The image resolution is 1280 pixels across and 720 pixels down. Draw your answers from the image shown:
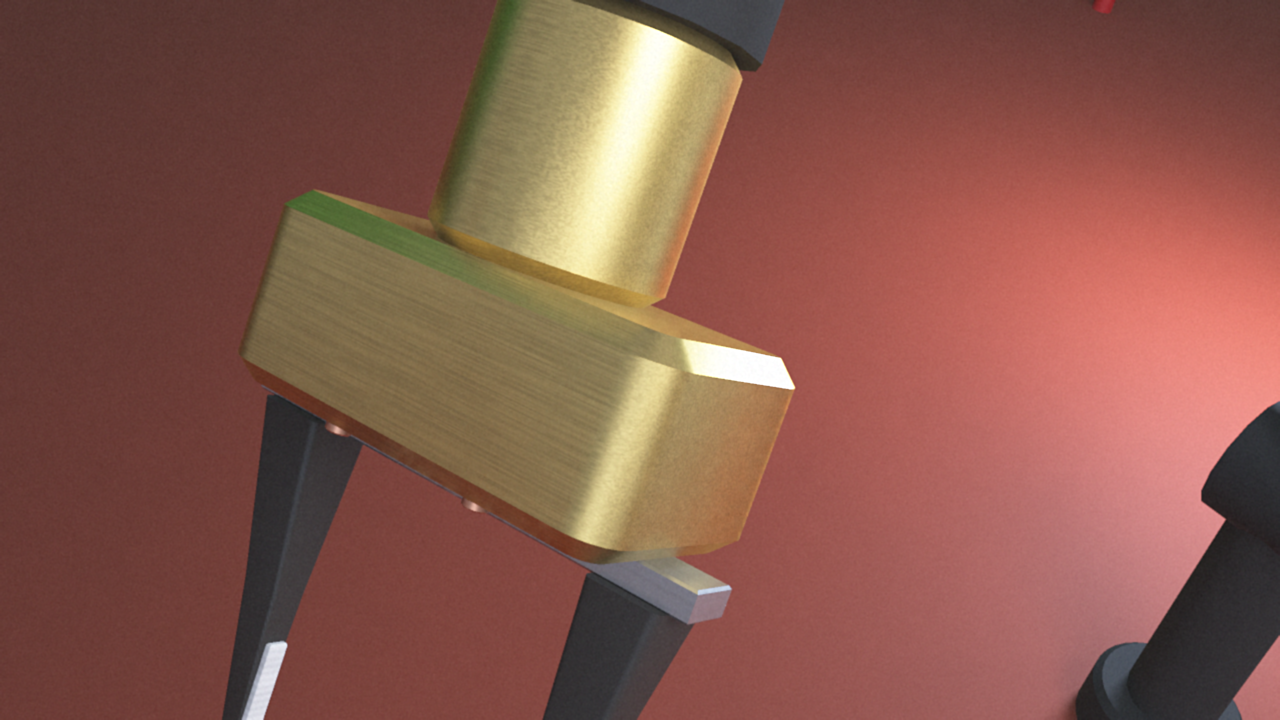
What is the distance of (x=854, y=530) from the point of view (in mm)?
810

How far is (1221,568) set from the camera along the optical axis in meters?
0.617

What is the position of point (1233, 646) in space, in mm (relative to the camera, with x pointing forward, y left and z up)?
(627, -306, -148)

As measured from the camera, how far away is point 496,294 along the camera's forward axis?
0.193 m

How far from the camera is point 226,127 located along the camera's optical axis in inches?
43.21

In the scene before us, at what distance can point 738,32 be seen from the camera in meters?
0.199

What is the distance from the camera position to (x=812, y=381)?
934 mm

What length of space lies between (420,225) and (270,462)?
58 millimetres

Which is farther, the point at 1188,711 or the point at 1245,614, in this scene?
the point at 1188,711

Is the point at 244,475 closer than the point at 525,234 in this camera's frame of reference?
No

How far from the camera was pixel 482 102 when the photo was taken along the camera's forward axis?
203mm

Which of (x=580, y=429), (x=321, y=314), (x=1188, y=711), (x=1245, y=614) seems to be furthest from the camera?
(x=1188, y=711)

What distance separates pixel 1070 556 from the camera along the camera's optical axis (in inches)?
32.41

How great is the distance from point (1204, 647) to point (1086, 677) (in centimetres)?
11.5

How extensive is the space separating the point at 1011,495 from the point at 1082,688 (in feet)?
0.587

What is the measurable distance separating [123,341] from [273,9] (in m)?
0.591

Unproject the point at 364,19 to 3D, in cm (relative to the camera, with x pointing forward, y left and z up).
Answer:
(132.6, 30.0, 37.1)

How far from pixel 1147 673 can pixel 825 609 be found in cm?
18.5

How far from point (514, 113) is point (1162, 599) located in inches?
28.96

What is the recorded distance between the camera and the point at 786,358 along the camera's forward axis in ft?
3.124

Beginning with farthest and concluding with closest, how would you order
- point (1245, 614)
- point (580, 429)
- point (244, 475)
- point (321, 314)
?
point (244, 475) → point (1245, 614) → point (321, 314) → point (580, 429)

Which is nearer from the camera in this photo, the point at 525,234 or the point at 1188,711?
the point at 525,234

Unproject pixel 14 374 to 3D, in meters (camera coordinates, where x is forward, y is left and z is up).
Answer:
(0.802, 0.413, -0.010)
